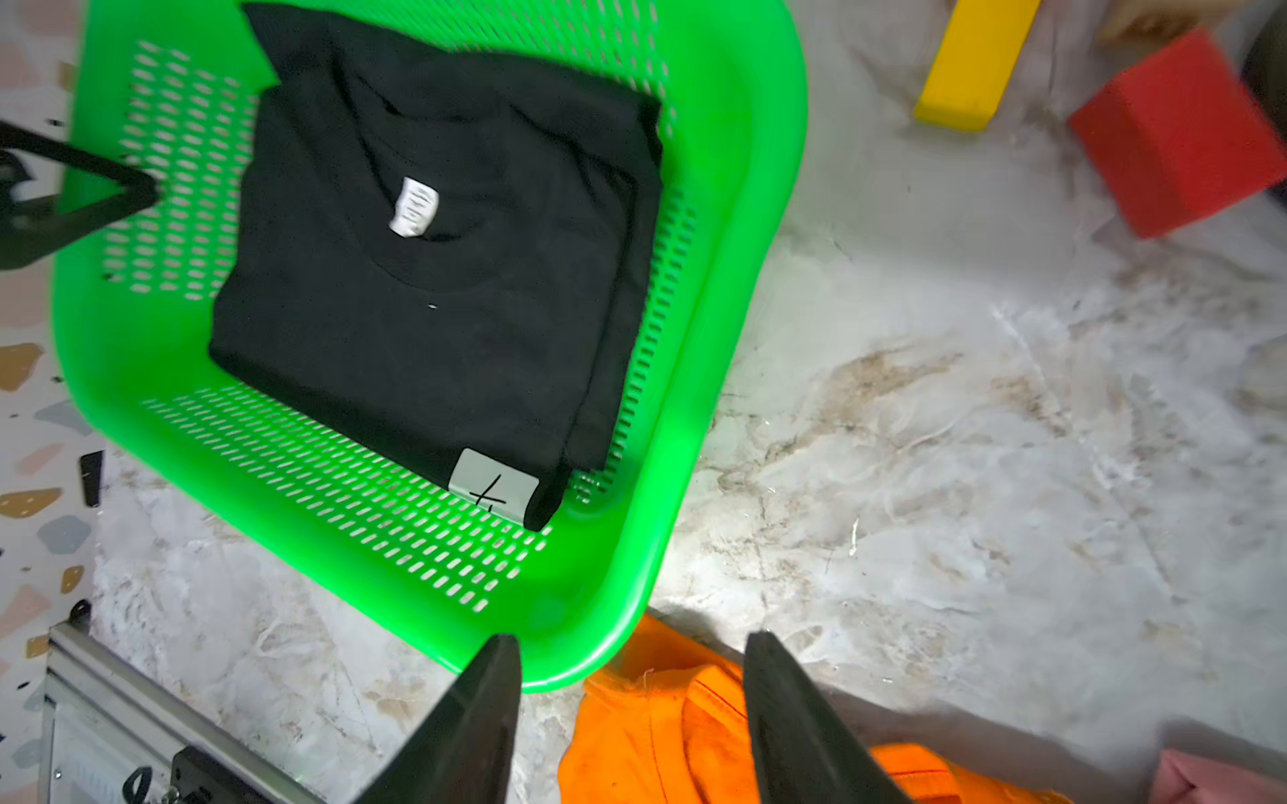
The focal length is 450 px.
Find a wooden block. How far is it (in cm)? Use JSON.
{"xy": [999, 35], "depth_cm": 18.8}
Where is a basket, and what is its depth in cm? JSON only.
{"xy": [444, 573], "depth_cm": 20.3}
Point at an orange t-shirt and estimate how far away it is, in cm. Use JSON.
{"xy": [659, 746], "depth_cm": 23.8}
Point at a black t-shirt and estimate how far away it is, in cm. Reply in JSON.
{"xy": [444, 342], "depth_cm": 25.2}
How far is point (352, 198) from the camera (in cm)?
26.0
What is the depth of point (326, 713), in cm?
34.3
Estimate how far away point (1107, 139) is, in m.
0.180
